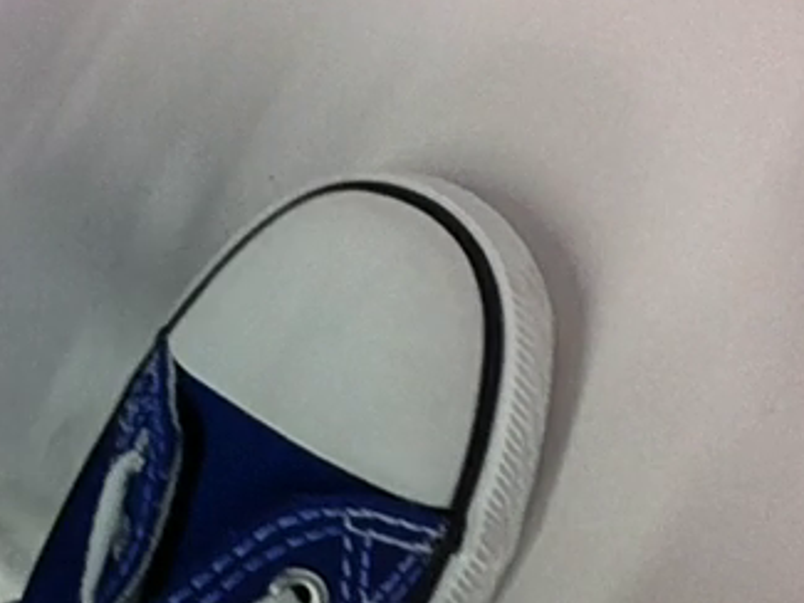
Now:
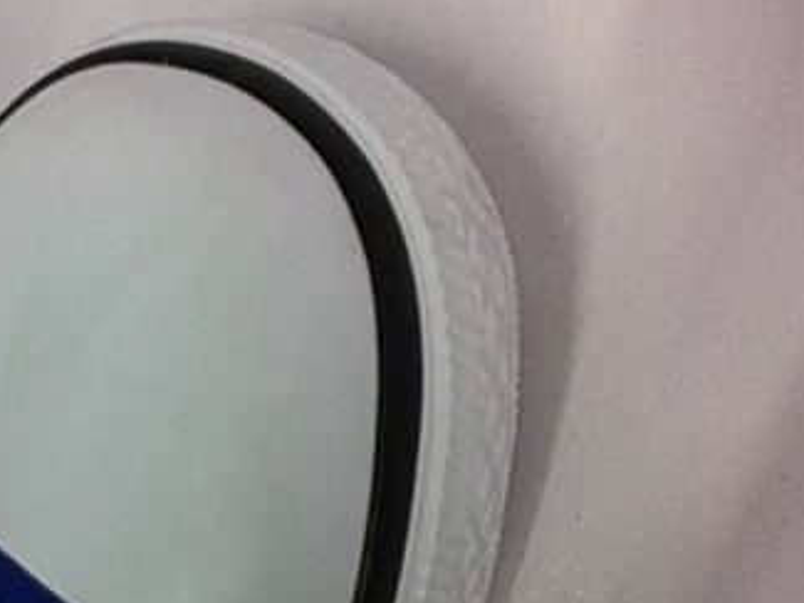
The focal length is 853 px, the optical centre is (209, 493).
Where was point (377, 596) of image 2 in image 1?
[477, 464]
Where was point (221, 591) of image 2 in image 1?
[402, 449]
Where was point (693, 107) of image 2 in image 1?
[667, 232]
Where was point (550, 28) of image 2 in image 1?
[589, 182]
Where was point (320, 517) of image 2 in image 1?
[452, 418]
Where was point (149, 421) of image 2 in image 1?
[372, 365]
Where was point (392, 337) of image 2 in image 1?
[490, 335]
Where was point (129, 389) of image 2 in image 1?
[362, 350]
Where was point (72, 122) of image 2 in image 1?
[331, 216]
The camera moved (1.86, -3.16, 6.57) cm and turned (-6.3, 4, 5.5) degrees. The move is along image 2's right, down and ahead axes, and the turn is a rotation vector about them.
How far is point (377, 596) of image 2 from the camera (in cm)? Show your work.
Match in image 1: (477, 464)
Lens distortion: too large to triangulate
Depth by eye ≈ 6.8 cm
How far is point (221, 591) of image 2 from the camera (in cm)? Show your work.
Match in image 1: (402, 449)
Lens distortion: small
Corrected for the turn = (402, 449) rotated by (6.3, -4, -5.5) degrees = (333, 340)
Parallax in y = 340 - 591 = -251 px
Pixels from centre = 340 - 493 = -153 px
Depth = (focal length · move down - pixels from centre · move ahead) / parallax = (853 · (-3.16) - (-153) · 6.57) / (-251) = (-2695.48 - (-1005.21)) / (-251) = -1690.27 / (-251) = 6.7 cm
